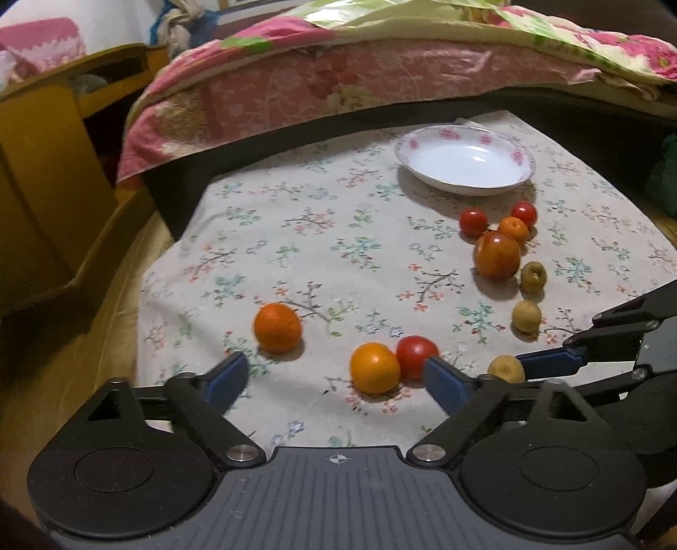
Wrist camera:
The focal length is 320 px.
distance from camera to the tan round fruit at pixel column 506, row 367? Around 17.4 centimetres.
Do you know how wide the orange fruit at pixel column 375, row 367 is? Around 3.1 centimetres.
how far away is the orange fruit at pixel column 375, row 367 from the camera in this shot Around 18.8 centimetres.
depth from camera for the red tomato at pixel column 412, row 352 Around 19.6 centimetres.
